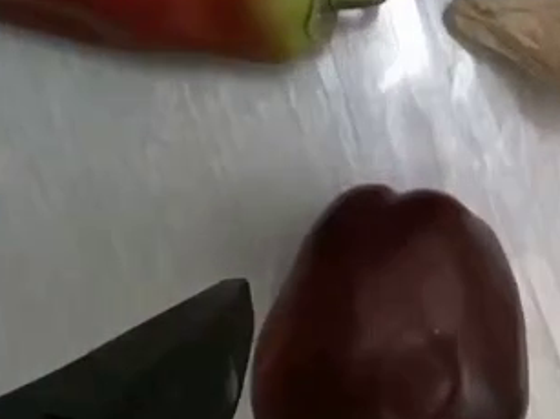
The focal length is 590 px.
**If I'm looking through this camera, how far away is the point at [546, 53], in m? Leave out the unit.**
0.147

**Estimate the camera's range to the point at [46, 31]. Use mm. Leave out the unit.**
178

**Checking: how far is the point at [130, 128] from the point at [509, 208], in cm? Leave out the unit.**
11.7

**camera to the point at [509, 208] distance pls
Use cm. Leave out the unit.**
17.5

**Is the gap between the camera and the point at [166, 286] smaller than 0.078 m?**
No

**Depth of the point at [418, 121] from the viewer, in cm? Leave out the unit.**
17.5

